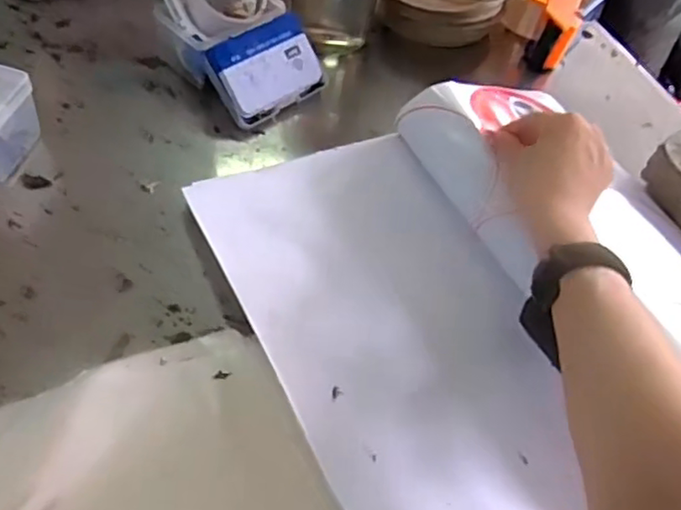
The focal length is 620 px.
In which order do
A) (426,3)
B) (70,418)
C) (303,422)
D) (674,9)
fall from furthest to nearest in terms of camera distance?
(674,9) > (426,3) > (303,422) > (70,418)

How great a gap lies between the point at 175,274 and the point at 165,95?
0.248m

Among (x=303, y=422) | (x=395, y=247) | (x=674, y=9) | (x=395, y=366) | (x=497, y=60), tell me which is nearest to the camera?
(x=303, y=422)

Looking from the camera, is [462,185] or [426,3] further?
[426,3]

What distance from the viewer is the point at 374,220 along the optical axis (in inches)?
23.85

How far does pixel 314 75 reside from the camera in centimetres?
71.3

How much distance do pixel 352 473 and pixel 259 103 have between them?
0.403m

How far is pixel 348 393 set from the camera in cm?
48.1

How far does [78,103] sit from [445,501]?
541mm

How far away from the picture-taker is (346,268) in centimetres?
56.3

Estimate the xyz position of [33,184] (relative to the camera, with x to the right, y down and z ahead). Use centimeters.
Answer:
(-29.9, -6.9, 57.7)

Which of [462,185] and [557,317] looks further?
[462,185]

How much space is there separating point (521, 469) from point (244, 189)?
0.342 metres

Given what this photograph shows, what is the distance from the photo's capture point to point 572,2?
813 mm

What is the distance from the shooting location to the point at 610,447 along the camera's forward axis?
0.355 metres

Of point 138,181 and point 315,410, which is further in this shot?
point 138,181

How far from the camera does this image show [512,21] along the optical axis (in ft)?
2.864

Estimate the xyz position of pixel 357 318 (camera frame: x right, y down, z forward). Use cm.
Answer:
(1.2, 5.5, 53.1)

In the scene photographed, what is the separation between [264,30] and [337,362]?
38.9 centimetres

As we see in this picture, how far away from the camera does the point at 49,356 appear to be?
47.8cm

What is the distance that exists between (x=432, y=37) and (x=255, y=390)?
0.559 m

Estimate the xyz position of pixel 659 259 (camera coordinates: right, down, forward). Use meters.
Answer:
(0.284, 0.007, 0.600)

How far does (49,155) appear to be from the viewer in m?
0.603
